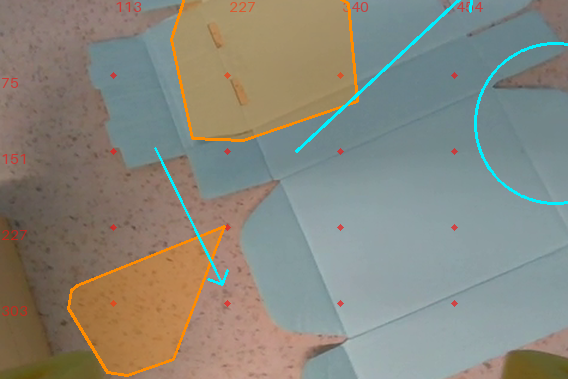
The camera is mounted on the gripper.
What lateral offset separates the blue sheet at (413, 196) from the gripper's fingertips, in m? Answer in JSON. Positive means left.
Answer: {"left_m": -0.068}
